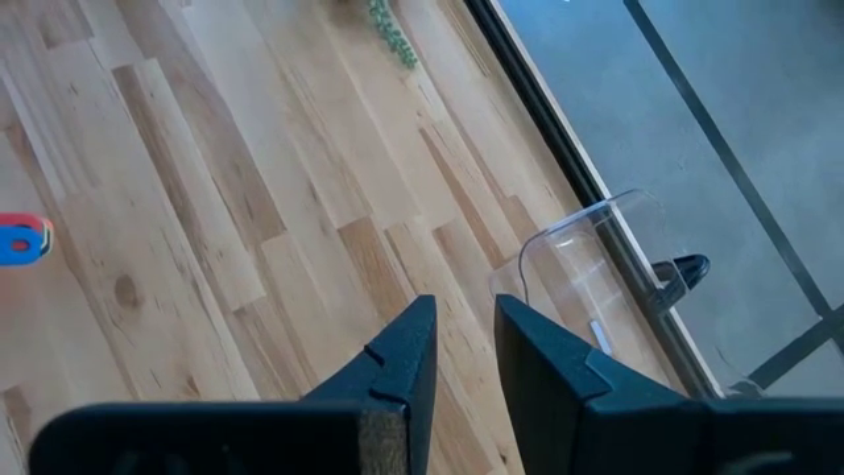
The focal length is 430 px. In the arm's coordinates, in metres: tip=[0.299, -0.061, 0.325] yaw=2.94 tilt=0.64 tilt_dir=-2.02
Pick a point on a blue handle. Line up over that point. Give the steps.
Blue handle: at (13, 235)
Where the gripper would land: (381, 342)
Offset right in the image ~ -0.291 m
Offset up in the image ~ 0.075 m
Image right, in the arm's axes = (cos(yaw), sin(yaw)) = (cos(2.94), sin(2.94)) = (-0.980, 0.200)
Image up, in the arm's axes = (-sin(yaw), cos(yaw)) = (-0.200, -0.980)
Move = offset right * image right + offset up * image up = -0.291 * (-0.980, 0.200) + 0.075 * (-0.200, -0.980) = (0.270, -0.132) m
Target = tip + move = (0.299, -0.061) + (0.270, -0.132) = (0.569, -0.193) m
Distance to move = sqrt(0.270**2 + (-0.132)**2) = 0.301 m
Lined up before the move (within 0.02 m)? 0.301 >= 0.02, so no
